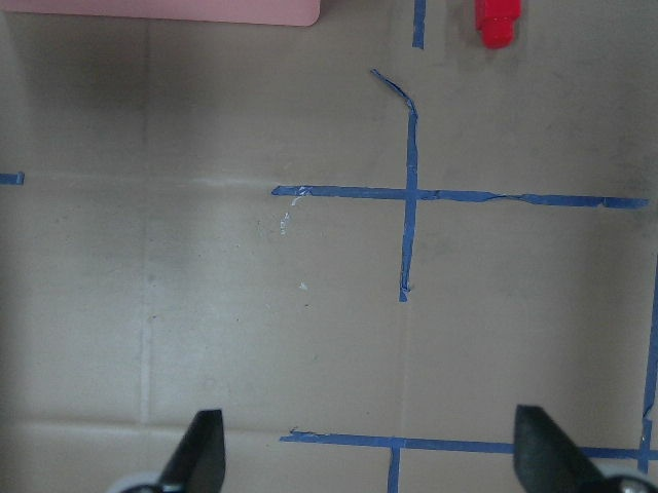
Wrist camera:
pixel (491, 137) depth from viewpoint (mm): 444
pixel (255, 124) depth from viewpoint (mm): 449
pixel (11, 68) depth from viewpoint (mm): 452
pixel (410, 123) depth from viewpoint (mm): 445
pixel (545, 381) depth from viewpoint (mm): 455
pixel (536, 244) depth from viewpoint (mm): 448
